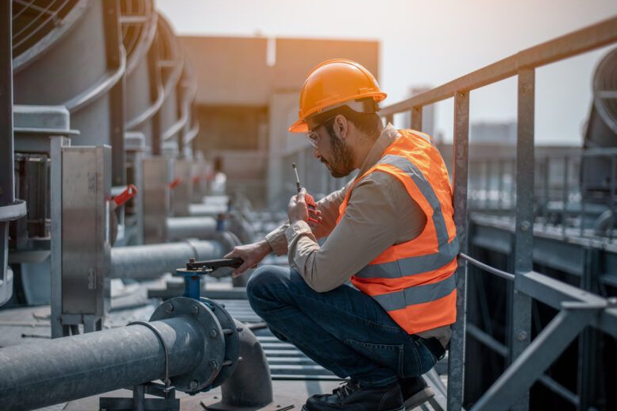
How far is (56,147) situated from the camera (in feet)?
10.2

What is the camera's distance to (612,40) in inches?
58.3

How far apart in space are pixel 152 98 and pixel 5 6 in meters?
5.94

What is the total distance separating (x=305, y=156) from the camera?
28.5 ft

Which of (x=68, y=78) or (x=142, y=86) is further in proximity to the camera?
(x=142, y=86)

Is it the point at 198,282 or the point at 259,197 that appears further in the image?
the point at 259,197

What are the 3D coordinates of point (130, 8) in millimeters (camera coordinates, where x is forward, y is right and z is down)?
(7755, -2101, -2330)

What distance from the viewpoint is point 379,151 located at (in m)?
2.53

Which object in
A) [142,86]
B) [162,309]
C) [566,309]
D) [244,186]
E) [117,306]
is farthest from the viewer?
[244,186]

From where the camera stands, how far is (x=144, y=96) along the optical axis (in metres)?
8.36

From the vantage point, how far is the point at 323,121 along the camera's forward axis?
262cm

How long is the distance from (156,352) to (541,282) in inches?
51.2

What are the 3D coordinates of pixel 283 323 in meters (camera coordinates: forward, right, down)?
(2.60, -0.10, 0.46)

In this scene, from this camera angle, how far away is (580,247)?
30.5 feet

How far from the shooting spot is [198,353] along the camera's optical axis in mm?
2420

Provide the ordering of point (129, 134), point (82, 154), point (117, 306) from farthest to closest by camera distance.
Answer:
point (129, 134) → point (117, 306) → point (82, 154)

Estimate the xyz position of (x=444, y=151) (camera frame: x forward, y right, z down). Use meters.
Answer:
(20.54, 4.19, -1.66)

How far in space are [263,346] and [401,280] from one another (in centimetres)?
170

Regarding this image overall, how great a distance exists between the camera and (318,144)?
268 cm

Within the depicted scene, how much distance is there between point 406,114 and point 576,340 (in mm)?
7431

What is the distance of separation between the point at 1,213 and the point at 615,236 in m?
11.6

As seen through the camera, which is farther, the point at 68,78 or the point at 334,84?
the point at 68,78

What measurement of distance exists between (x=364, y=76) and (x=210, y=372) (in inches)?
50.3
